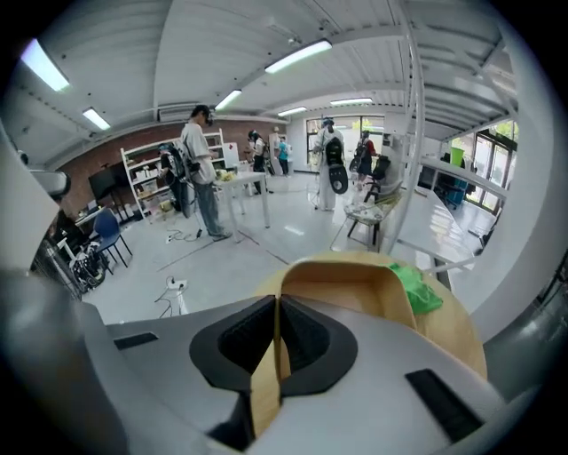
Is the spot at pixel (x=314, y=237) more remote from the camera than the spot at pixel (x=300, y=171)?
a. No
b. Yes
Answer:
a
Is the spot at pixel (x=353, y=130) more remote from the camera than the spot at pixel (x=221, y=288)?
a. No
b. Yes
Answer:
b
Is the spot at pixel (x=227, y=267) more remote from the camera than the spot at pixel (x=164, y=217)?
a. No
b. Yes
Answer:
a
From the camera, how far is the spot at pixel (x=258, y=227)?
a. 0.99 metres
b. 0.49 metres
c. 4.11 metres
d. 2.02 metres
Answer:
d
